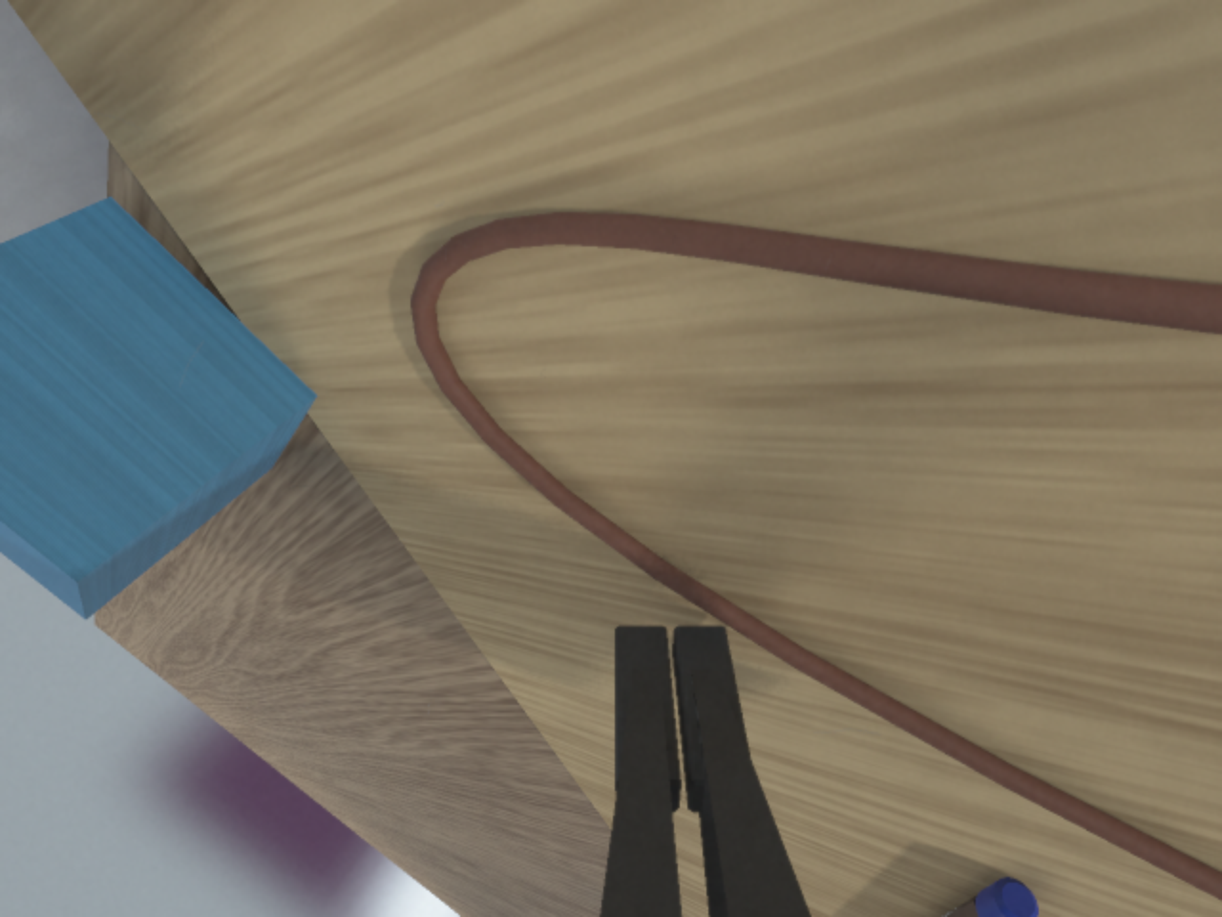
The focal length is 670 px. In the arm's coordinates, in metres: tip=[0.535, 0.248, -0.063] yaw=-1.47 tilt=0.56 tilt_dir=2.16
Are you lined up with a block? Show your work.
Block: at (123, 404)
Spot straight below the gripper: (685, 610)
Offset right in the picture ≈ -0.096 m
Offset up in the picture ≈ 0.028 m
Picture right, in the arm's axes = (cos(yaw), sin(yaw)) = (cos(-1.47), sin(-1.47)) = (0.101, -0.995)
Picture up, in the arm's axes = (-sin(yaw), cos(yaw)) = (0.995, 0.101)
Move = offset right × picture right + offset up × picture up = -0.096 × (0.101, -0.995) + 0.028 × (0.995, 0.101) = (0.018, 0.098) m
New position = tip + move = (0.535, 0.248) + (0.018, 0.098) = (0.553, 0.346) m
Distance to move = √(0.018² + 0.098²) = 0.100 m
Lined up (within 0.02 m)? 0.100 ≥ 0.02, so no
